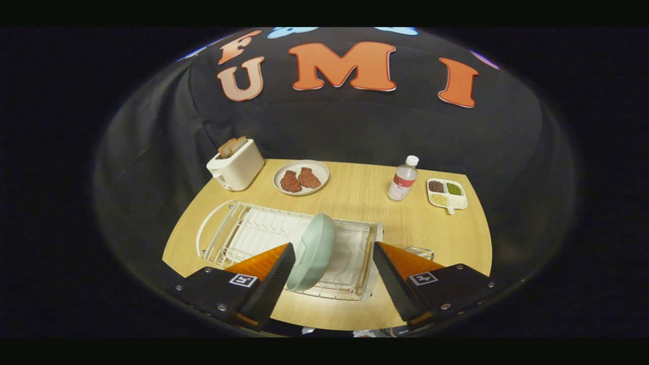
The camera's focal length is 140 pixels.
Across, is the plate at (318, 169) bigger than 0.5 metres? nope
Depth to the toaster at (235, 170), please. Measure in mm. 437 millimetres
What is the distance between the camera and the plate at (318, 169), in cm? 54 centimetres
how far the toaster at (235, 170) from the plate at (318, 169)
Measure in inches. 13 inches
